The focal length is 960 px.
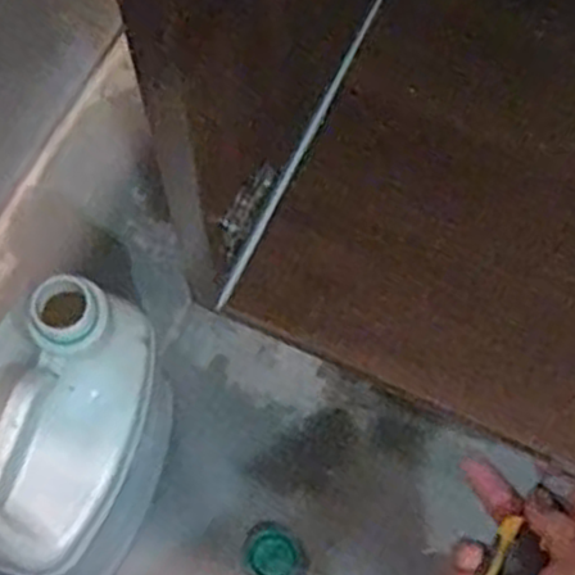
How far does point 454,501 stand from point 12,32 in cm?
48.6

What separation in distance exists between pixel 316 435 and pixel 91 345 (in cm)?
26.3

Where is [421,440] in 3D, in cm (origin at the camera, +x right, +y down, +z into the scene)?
(10.8, 12.4, 78.4)

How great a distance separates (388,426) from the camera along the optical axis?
79.4 cm

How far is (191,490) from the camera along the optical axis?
0.772 m

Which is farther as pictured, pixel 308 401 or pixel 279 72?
pixel 308 401

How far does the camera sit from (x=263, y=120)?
1.962ft

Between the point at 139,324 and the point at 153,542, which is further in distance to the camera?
the point at 153,542

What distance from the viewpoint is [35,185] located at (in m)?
0.888

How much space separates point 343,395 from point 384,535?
11.8cm

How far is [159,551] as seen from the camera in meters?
0.758

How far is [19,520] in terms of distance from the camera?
571mm

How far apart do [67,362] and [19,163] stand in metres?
0.317

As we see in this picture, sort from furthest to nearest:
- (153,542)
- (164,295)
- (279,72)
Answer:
(164,295), (153,542), (279,72)

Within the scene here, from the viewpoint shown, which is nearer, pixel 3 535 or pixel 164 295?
pixel 3 535

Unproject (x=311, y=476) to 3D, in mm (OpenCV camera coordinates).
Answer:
(19, 153, 784)

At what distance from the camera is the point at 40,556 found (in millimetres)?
573

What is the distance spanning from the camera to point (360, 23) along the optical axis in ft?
2.067

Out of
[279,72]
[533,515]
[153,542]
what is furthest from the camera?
[153,542]

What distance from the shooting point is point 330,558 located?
75.9 centimetres

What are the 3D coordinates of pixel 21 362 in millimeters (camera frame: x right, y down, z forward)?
(-168, 47, 607)

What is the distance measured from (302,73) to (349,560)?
1.250 ft

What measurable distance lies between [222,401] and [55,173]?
26.4cm
